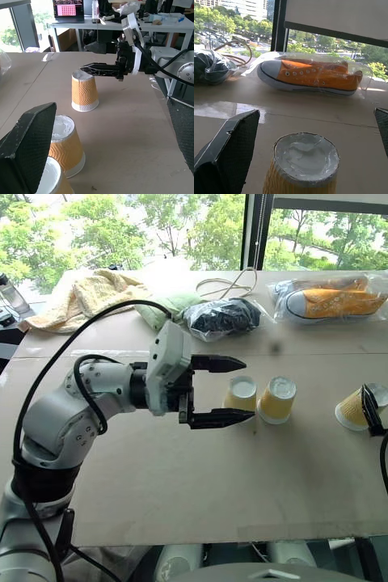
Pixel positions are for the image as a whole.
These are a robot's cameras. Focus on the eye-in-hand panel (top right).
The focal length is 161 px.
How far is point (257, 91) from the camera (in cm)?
36.6
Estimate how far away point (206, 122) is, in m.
0.245
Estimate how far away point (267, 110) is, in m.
0.299
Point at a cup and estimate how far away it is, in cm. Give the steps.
Position in the image: (305, 161)
Opposite edges: (271, 162), (339, 162)
Apparent size = 339 - 271 = 68 px
Actual size ≈ 4.9 cm
Distance from the camera = focal length · actual size / apparent size = 161 · 4.9 / 68 = 11.6 cm
